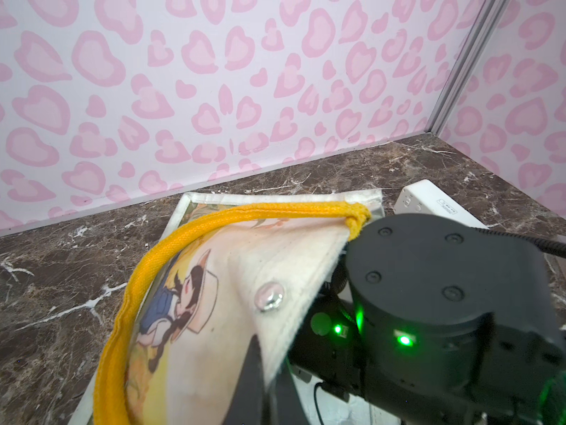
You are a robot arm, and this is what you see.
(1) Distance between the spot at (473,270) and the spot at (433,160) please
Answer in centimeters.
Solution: 62.4 centimeters.
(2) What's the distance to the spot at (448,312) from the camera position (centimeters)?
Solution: 8.3 centimeters.
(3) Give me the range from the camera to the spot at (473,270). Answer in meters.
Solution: 0.092 meters.
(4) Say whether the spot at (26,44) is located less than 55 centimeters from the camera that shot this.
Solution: Yep.
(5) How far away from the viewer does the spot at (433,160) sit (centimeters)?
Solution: 62.0 centimeters.
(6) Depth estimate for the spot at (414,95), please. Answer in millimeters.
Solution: 653 millimeters.
